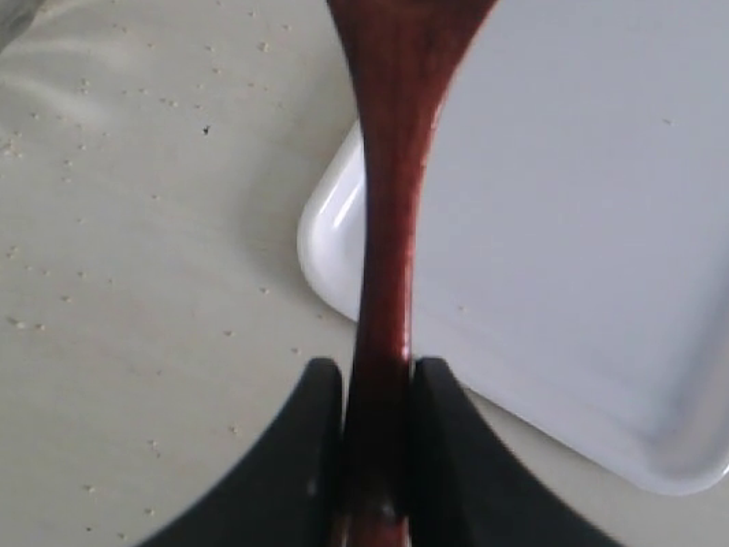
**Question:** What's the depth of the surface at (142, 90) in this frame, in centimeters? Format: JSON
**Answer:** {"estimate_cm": 28.7}

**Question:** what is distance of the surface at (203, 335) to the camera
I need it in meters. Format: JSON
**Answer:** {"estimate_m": 0.276}

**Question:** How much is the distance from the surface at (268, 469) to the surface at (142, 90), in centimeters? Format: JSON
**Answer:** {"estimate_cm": 24.3}

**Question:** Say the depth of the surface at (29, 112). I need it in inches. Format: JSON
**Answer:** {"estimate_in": 11.2}

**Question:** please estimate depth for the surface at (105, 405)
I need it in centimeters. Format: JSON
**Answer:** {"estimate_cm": 27.1}

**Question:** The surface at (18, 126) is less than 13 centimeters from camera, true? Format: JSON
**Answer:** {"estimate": false}

